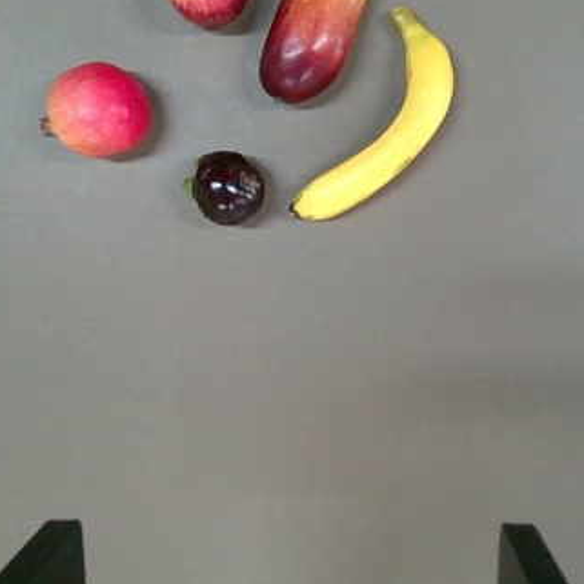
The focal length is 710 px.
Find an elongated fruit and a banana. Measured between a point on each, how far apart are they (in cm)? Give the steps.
Elongated fruit: pixel (322, 2), depth ≈ 53.8 cm
Banana: pixel (348, 184), depth ≈ 57.5 cm
Gap in the image plane ≈ 13.5 cm
Depth gap = 57.5 - 53.8 = 3.7 cm
Total distance = sqrt(gap in the image plane^2 + depth gap^2) = sqrt(13.5^2 + 3.7^2) = 14.0 cm
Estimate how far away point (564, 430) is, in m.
0.640
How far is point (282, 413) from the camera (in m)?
0.643
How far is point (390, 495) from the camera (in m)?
0.653
